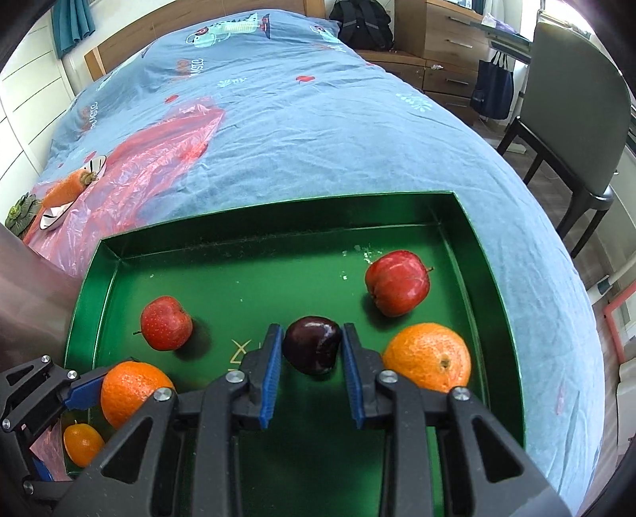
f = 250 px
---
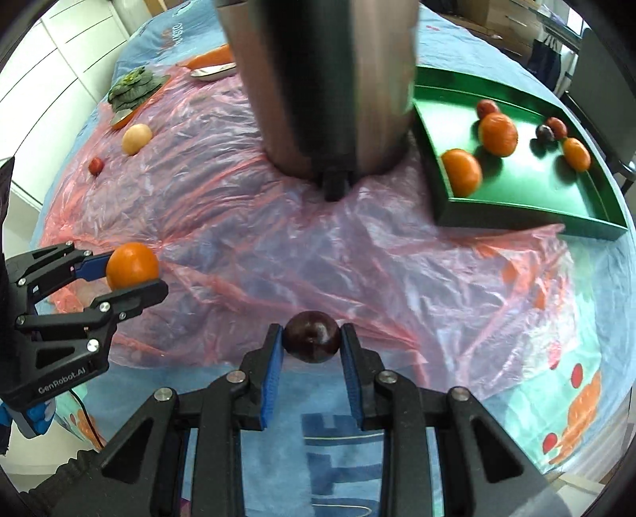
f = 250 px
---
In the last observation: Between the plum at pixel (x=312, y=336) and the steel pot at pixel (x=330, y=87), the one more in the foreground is the steel pot.
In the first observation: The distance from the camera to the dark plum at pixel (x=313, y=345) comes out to 10.6 cm.
